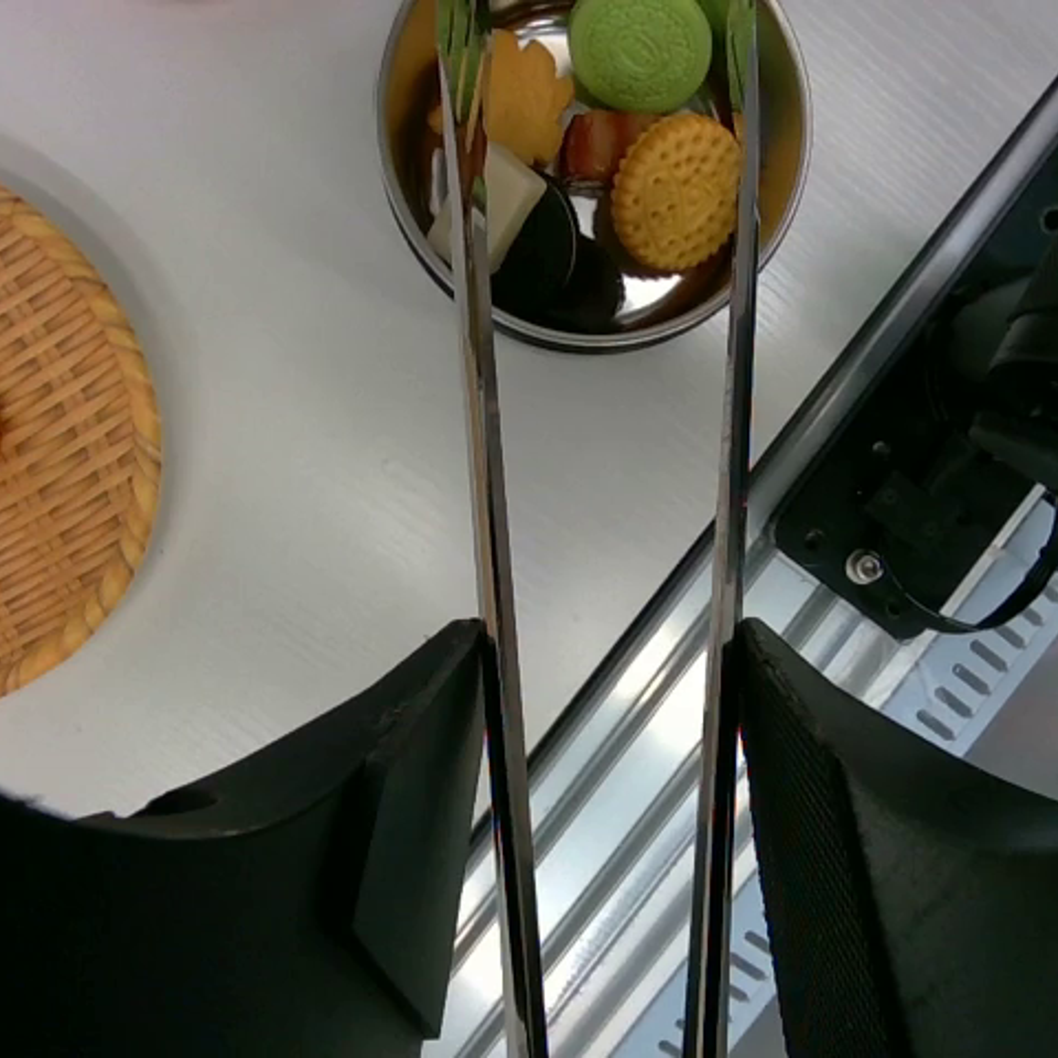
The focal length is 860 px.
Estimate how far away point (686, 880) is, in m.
0.327
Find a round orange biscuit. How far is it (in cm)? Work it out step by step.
Position in the image: (679, 177)
Edges: (668, 270), (682, 114)
Apparent size = √((682 - 668)² + (270 - 114)²) = 157 px
Real size ≈ 4.6 cm
Distance from the camera = focal length × real size / apparent size = 860 × 4.6 / 157 = 25.2 cm
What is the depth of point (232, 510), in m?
0.294
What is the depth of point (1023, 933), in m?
0.050
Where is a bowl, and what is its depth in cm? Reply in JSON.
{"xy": [660, 296], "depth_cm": 28.8}
